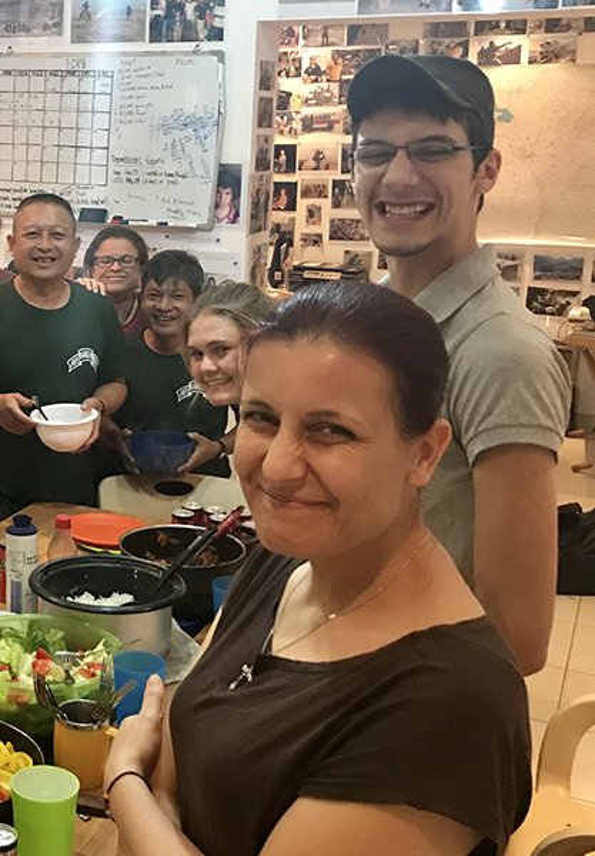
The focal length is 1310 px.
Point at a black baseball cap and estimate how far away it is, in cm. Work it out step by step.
Location: (424, 84)
Edges: (351, 83), (492, 92)
Apparent span = √((492 - 351)² + (92 - 83)²) = 141 px
Physical span ≈ 17.4 cm
Depth = focal length × physical span / apparent span = 1310 × 17.4 / 141 = 161.7 cm
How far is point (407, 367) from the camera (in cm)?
126.5
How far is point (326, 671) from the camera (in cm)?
128.4
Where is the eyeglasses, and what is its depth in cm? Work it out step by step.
Location: (411, 151)
Edges: (351, 156), (481, 147)
Apparent span = √((481 - 351)² + (156 - 147)²) = 130 px
Physical span ≈ 16.1 cm
Depth = focal length × physical span / apparent span = 1310 × 16.1 / 130 = 162.2 cm
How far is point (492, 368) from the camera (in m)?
1.509
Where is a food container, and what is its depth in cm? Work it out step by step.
Location: (104, 584)
Edges: (33, 572), (170, 615)
Apparent span = √((170 - 33)² + (615 - 572)²) = 144 px
Physical span ≈ 20.7 cm
Depth = focal length × physical span / apparent span = 1310 × 20.7 / 144 = 188.3 cm
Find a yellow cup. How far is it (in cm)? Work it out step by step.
Location: (82, 742)
Edges: (74, 699), (90, 789)
Apparent span = √((90 - 74)² + (789 - 699)²) = 91 px
Physical span ≈ 11.1 cm
Depth = focal length × physical span / apparent span = 1310 × 11.1 / 91 = 159.8 cm
